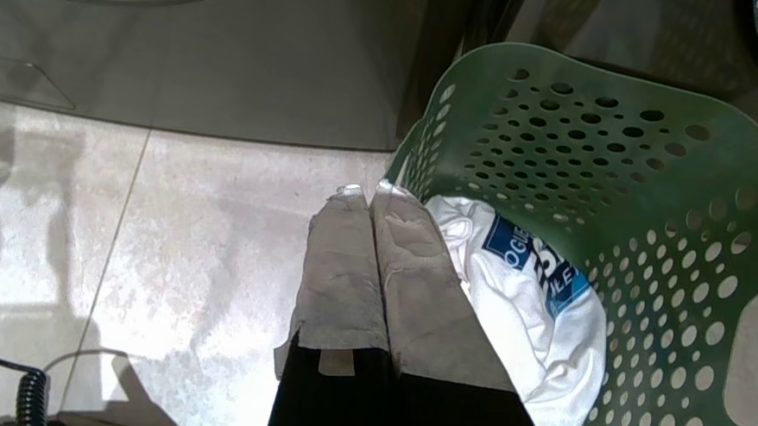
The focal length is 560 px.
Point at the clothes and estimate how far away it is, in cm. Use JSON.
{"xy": [539, 300], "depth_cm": 56.4}
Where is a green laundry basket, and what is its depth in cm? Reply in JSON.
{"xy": [676, 256], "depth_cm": 52.5}
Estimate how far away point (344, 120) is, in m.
0.682
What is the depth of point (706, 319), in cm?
45.3
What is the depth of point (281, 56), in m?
0.557
